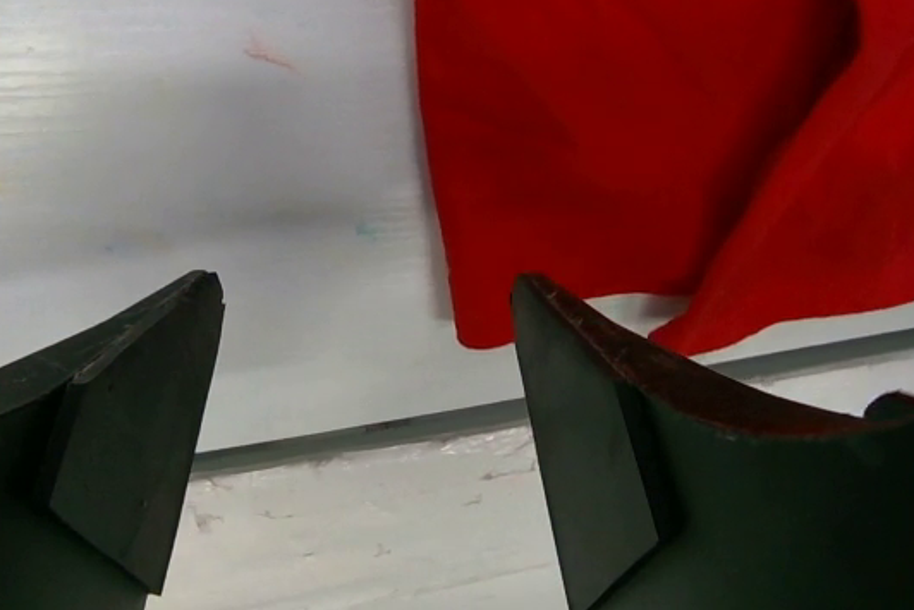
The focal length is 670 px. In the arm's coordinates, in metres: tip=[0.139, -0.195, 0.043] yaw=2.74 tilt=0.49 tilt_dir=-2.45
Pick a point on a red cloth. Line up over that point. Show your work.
Red cloth: pixel (658, 114)
Where the gripper would land: (337, 213)
Error right in the picture ≈ 0.089 m
Error up in the picture ≈ 0.023 m
Picture right, in the arm's axes = (cos(yaw), sin(yaw)) = (cos(2.74), sin(2.74)) = (-0.920, 0.391)
Picture up, in the arm's axes = (-sin(yaw), cos(yaw)) = (-0.391, -0.920)
Move = error right * picture right + error up * picture up = 0.089 * (-0.920, 0.391) + 0.023 * (-0.391, -0.920) = (-0.091, 0.014) m
New position = tip + move = (0.139, -0.195) + (-0.091, 0.014) = (0.048, -0.181) m
Length of the move = sqrt((-0.091)^2 + 0.014^2) = 0.092 m
Lined up before moving (within 0.02 m)? 0.092 >= 0.02, so no
